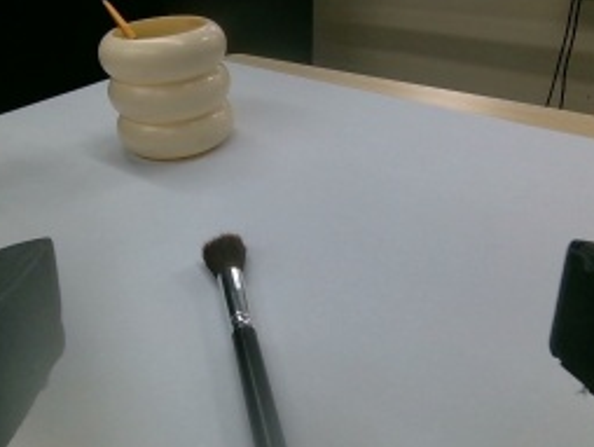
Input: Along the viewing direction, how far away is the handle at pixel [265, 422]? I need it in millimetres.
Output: approx. 196 mm
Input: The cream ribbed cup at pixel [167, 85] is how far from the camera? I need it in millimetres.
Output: approx. 388 mm
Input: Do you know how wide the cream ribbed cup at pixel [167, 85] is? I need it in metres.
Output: approx. 0.096 m
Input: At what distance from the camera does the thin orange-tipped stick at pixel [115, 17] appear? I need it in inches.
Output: approx. 16.4 in
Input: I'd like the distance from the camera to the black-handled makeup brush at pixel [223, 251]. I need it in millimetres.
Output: approx. 286 mm
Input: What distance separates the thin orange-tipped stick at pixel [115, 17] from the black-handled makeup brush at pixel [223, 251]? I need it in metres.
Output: approx. 0.246 m
